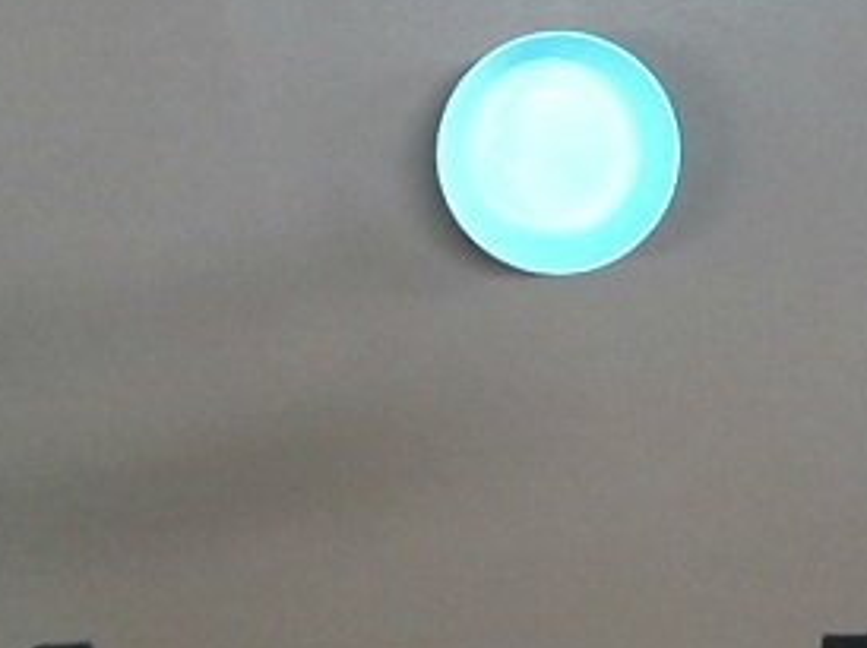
In reality, the blue bowl is 12.1 cm wide.
